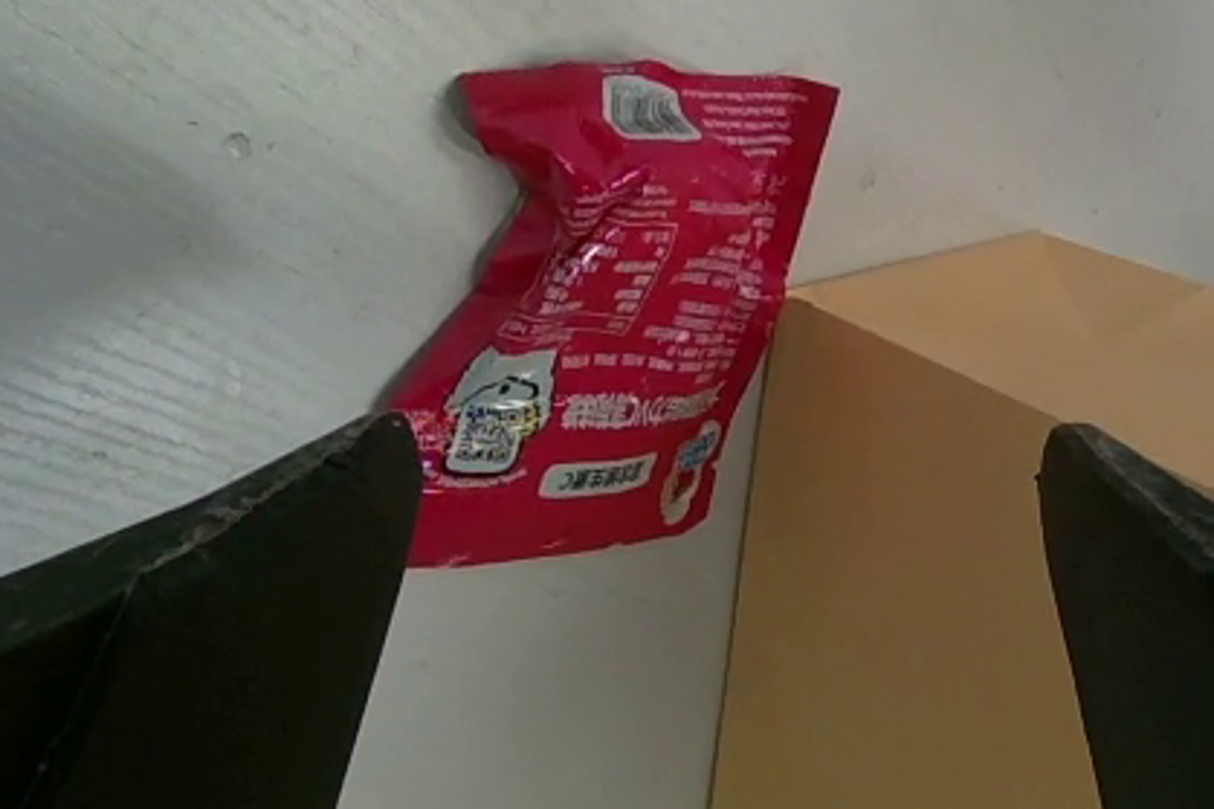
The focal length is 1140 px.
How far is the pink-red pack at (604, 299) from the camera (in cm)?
22.6
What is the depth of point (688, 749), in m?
0.29
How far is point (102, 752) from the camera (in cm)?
8.0
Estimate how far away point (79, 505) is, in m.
0.16
